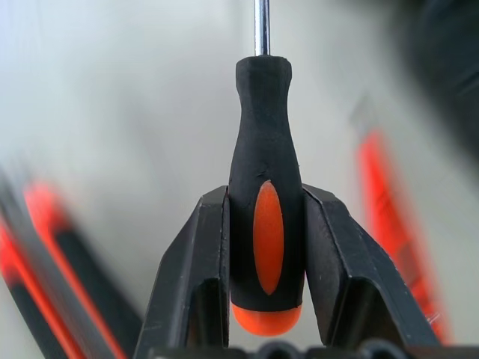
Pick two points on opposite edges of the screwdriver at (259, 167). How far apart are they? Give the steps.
True size: about 1.8 cm
Endpoints: (231, 168), (298, 167)
Apparent size = sqrt((298 - 231)^2 + (168 - 167)^2) = 67 px
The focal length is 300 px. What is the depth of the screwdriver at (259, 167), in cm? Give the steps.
Depth = focal length * true size / apparent size = 300 * 1.8 / 67 = 8.1 cm
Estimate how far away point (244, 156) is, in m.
0.081
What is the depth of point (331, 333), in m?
0.064
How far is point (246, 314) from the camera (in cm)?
8.1
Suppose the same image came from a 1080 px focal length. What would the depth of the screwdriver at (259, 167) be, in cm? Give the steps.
Depth = focal length * true size / apparent size = 1080 * 1.8 / 67 = 29.0 cm
